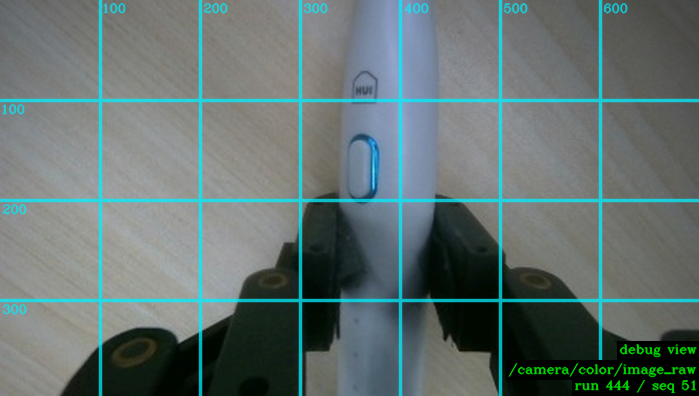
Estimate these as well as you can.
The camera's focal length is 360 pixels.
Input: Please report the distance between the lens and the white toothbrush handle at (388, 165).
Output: 8.1 centimetres.
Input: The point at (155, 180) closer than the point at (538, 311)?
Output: No.
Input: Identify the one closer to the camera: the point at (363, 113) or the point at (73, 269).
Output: The point at (363, 113).
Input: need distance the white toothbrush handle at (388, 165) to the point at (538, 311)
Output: 4.1 centimetres.
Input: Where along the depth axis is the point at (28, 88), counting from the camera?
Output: 10.5 centimetres.
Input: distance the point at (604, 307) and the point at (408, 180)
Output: 9.4 centimetres.
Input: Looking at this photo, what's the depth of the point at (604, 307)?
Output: 12.2 centimetres.
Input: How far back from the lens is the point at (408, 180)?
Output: 8.2 centimetres.
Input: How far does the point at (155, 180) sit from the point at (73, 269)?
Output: 4.4 centimetres.
